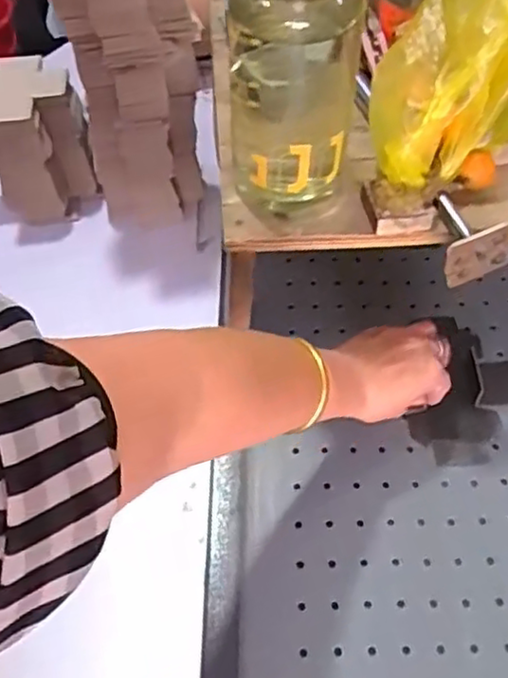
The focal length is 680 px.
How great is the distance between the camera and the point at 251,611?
0.536 metres

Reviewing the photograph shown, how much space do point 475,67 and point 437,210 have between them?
106 millimetres

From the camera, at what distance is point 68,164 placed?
785 millimetres

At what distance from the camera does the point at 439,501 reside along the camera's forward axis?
0.572 m

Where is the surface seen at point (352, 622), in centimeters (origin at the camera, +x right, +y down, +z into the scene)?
(7.4, 20.9, 52.1)

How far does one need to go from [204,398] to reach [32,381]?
0.401ft

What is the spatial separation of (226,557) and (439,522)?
0.176m

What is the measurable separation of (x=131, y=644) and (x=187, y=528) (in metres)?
0.092

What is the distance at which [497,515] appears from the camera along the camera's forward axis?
56.3 centimetres

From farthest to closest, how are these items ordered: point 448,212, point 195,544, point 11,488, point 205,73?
point 205,73 > point 195,544 > point 448,212 > point 11,488

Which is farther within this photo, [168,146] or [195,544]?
[168,146]

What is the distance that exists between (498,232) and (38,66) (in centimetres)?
55.7

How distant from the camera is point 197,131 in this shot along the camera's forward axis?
0.734 meters

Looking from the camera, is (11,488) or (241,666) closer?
(11,488)

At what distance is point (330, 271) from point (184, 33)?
276 millimetres

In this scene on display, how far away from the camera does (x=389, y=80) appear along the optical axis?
53.3 cm

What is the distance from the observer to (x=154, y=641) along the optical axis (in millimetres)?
531

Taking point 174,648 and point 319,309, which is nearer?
point 174,648

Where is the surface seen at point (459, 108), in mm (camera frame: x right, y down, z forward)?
(152, -170, 481)

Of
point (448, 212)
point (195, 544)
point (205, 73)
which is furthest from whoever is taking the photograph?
point (205, 73)

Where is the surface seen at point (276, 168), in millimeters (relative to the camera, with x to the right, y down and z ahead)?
(18, -133, 516)

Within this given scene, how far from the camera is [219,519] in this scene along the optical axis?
580 mm

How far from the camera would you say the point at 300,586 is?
53.8 centimetres
